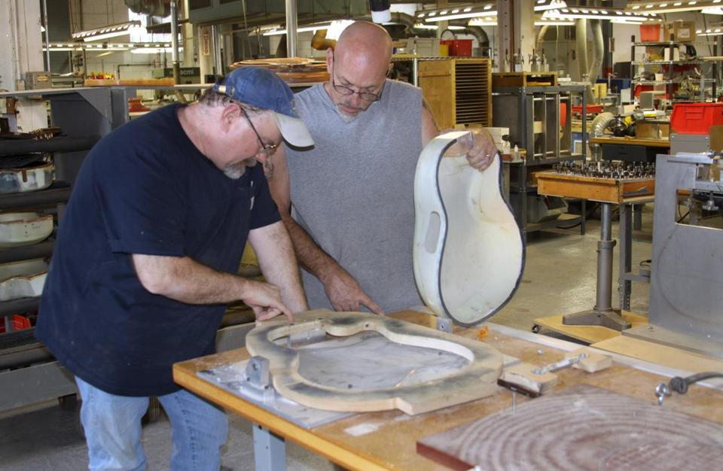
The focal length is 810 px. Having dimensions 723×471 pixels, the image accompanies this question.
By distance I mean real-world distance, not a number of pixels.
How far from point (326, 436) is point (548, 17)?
32.8 feet

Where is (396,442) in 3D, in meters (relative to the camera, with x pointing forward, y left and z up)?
(1.13, -0.05, -0.29)

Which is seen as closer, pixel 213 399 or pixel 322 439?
pixel 322 439

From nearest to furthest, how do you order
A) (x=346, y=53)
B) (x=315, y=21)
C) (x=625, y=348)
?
(x=346, y=53) → (x=625, y=348) → (x=315, y=21)

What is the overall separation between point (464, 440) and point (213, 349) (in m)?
0.91

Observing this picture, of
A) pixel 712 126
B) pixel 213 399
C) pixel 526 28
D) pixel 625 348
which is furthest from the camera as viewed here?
pixel 526 28

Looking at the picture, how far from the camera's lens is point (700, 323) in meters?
3.03

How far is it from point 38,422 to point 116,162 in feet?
6.86

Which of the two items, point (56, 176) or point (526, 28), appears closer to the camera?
point (56, 176)

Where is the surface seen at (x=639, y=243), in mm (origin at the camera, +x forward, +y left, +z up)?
(6270, -2146, -61)

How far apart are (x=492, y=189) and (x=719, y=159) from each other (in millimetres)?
1560

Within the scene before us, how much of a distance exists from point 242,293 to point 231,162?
0.87 ft

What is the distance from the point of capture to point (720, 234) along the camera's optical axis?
2922 mm

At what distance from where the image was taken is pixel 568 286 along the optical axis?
5.12m

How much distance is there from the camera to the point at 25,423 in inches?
128

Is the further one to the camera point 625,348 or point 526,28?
point 526,28

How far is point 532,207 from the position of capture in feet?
21.0

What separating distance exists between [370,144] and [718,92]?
32.0ft

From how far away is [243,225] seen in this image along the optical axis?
5.90 ft

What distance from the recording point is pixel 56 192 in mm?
2852

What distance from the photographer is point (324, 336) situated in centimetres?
161

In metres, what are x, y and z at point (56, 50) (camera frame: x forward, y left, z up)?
(13.95, 5.23, 3.17)

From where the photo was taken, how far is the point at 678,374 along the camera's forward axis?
4.56 ft
